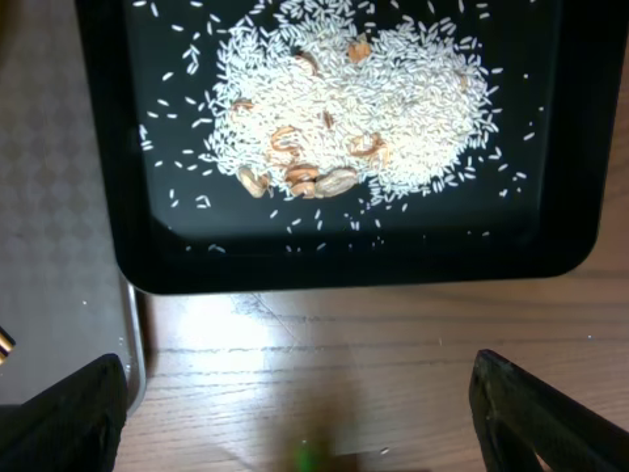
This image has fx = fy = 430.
distance from camera to point (355,399)? Give it in cm. Round it. Say it as you would aloud.
Answer:
Thirty-one centimetres.
Report the depth value at point (579,272). Give it in cm. Round it. Say it as you would aloud.
Answer:
Thirty centimetres.
Report the depth value at point (198,83). Give it in cm. Round it. Say it as you would aloud.
Answer:
Twenty-five centimetres.
